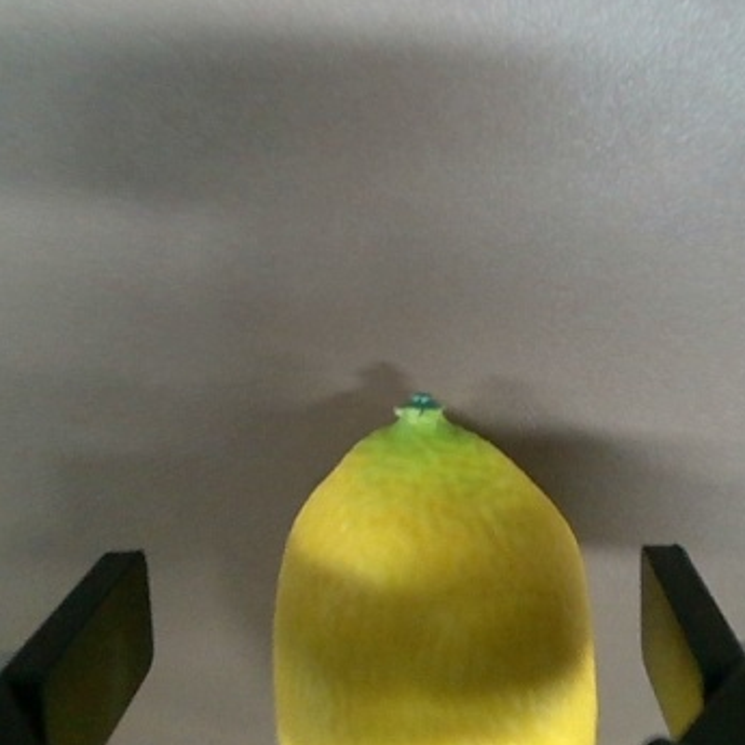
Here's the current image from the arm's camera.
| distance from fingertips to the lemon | 0.04 metres |
